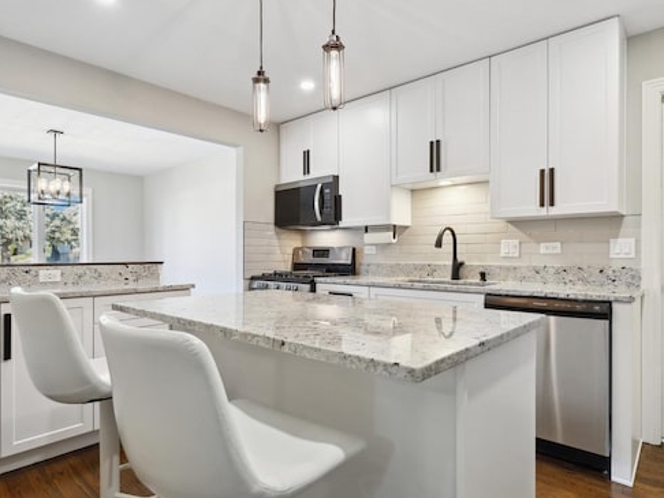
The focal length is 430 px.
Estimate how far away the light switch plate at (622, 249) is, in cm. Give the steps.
Edges: (609, 248), (636, 248)
True size ≈ 16.0 cm
Size in pixels = 636 - 609 = 27 px
Depth = focal length * true size / size in pixels = 430 * 16.0 / 27 = 254.8 cm
